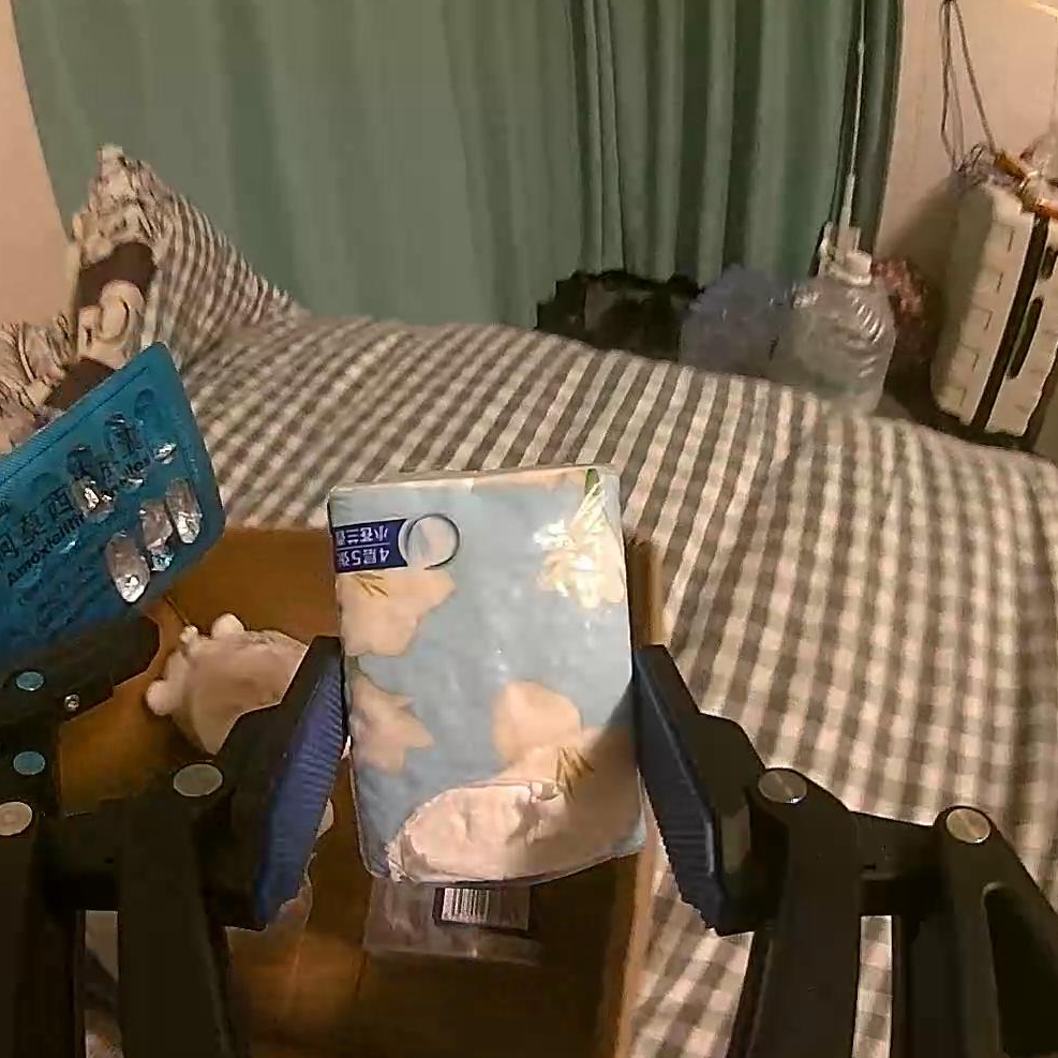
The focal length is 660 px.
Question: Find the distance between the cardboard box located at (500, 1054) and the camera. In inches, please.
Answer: 6.5 in

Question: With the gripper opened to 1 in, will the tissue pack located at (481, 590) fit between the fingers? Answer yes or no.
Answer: No

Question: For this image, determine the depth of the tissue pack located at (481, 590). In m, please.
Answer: 0.107 m

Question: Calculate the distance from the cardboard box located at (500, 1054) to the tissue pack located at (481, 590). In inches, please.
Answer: 7.4 in

